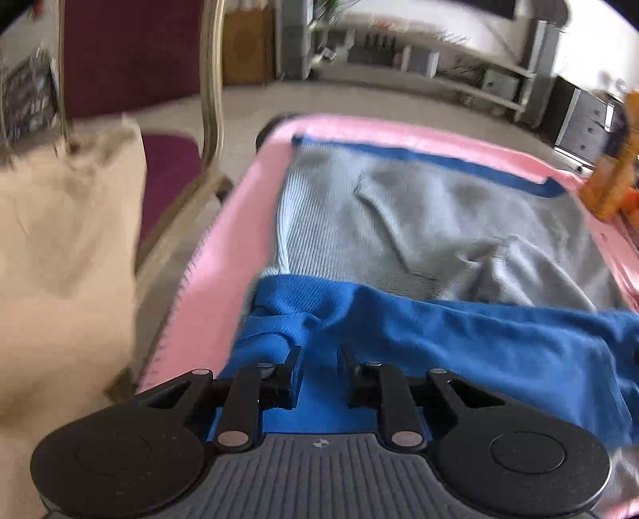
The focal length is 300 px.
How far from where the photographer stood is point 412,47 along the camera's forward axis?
4.900 ft

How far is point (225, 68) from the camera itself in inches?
65.07

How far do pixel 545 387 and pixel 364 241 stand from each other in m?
0.194

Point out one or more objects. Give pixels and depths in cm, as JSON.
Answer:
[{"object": "grey-and-blue garment", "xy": [419, 224], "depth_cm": 27.6}, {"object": "chair", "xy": [208, 120], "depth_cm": 34.6}, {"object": "cream bag", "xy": [68, 248], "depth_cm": 16.3}, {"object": "pink-covered worktop", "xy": [224, 256], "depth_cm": 25.4}]

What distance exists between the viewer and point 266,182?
32.7cm

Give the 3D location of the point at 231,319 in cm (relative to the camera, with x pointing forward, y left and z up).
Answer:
(21.3, 6.8, -2.8)

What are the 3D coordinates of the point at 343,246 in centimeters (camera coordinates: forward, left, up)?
(25.6, -1.8, 3.0)

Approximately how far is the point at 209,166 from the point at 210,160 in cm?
1.4

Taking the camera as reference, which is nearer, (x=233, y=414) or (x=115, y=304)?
(x=233, y=414)

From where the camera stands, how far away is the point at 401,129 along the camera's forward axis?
441mm

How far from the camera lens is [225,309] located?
0.219 m

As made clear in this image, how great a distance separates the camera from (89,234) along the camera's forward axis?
17.5 centimetres

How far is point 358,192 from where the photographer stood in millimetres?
300

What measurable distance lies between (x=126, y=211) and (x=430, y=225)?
0.277 metres

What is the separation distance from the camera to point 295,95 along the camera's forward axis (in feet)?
5.436

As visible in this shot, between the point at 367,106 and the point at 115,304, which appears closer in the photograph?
the point at 115,304

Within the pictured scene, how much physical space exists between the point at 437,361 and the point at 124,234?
240 mm

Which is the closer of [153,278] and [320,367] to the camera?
[320,367]
